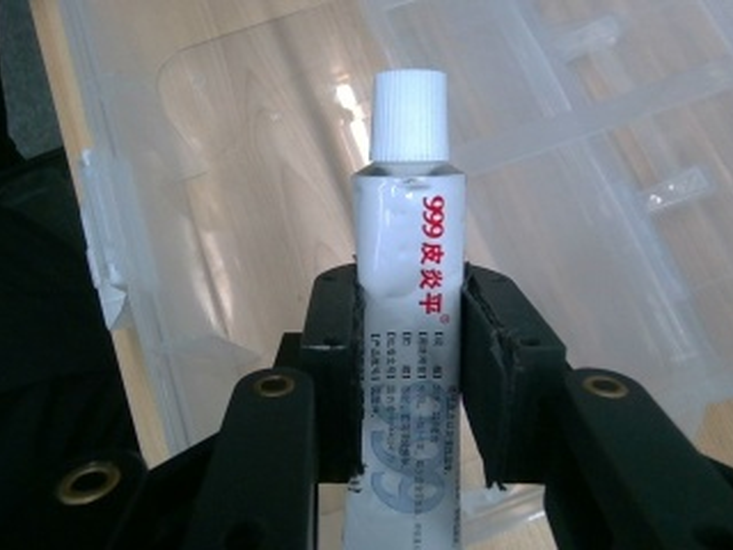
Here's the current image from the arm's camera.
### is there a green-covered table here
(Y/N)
N.

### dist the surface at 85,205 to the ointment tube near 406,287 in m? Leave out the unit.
0.164

